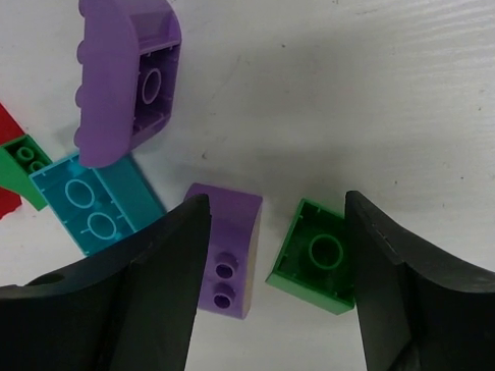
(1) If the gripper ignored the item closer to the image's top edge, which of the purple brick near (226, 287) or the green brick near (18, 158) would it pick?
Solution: the purple brick
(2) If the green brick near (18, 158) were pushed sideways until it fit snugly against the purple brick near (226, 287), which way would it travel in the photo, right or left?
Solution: right
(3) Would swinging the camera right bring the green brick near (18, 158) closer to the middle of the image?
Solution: no
